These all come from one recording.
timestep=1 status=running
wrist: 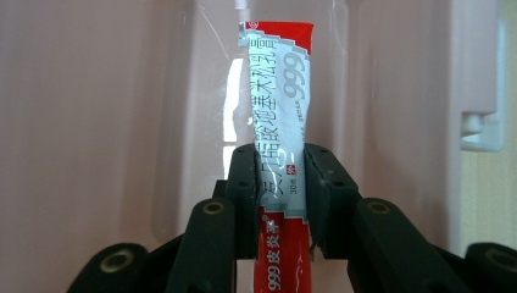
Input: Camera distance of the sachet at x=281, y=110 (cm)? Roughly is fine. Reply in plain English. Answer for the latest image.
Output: Approximately 9 cm.
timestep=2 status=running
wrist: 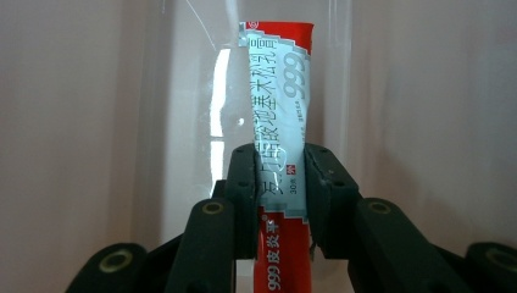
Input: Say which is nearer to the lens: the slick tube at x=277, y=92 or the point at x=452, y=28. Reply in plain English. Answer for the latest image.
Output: The slick tube at x=277, y=92 is the nearer one.
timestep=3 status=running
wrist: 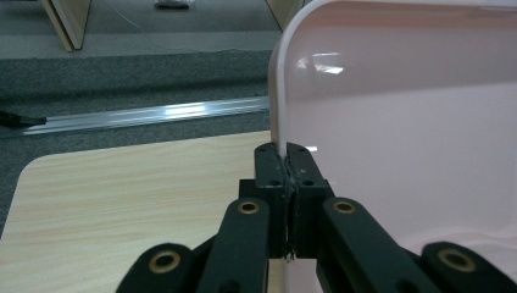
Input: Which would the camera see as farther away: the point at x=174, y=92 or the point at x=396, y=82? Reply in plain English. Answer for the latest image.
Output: The point at x=174, y=92 is the farther one.
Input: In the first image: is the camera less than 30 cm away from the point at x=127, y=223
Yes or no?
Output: yes
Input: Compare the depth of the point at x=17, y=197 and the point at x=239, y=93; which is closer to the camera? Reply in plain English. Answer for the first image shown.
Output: The point at x=17, y=197 is in front.
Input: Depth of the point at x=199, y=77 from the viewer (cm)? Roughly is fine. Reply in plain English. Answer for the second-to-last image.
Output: That's 19 cm.
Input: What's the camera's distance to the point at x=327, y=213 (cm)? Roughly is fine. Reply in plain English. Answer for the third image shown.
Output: About 7 cm from the camera.
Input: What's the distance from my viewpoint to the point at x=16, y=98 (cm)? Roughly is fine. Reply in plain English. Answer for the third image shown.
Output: It's 109 cm away.
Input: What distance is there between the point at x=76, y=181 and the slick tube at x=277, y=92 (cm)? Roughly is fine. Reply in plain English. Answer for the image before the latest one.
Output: That's roughly 12 cm.
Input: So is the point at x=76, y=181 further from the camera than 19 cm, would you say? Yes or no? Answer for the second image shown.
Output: no
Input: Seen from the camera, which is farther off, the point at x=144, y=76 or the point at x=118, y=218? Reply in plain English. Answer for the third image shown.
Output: The point at x=144, y=76 lies farther out.
